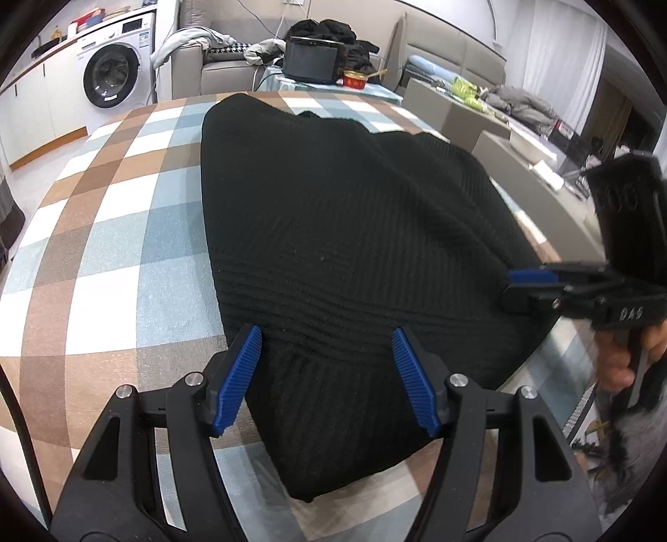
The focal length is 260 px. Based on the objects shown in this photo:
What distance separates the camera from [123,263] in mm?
152

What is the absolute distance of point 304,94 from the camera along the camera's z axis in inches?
19.04

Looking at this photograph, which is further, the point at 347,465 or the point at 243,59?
the point at 243,59

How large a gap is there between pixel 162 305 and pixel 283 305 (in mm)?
85

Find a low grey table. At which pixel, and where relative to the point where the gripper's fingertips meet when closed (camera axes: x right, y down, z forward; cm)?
(520, 171), offset (37.1, -20.8, 23.1)

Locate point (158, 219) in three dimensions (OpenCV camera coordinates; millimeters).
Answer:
(-145, -37, 186)

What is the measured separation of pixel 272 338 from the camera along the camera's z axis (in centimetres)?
12.3

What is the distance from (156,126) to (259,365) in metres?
0.411

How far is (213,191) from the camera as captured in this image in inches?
6.99

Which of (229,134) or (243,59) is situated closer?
(229,134)

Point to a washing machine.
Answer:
(110, 75)

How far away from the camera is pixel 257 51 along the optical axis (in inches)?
46.33

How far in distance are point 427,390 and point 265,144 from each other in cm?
23.9

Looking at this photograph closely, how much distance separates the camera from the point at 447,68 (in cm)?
239.1

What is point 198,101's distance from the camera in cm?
38.9

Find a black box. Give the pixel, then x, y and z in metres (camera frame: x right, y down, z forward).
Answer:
(313, 58), at (-0.054, -0.884, 0.859)

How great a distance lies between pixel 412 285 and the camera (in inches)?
6.32

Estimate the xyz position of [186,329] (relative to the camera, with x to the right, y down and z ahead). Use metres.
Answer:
(-0.085, 0.041, 0.136)

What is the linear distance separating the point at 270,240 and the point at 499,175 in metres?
0.487

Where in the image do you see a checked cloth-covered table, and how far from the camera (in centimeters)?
[108,233], 16.5 centimeters

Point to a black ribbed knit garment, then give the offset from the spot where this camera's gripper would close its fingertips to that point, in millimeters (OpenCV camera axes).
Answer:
(342, 233), offset (12, -55, 47)

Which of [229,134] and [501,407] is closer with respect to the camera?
[501,407]
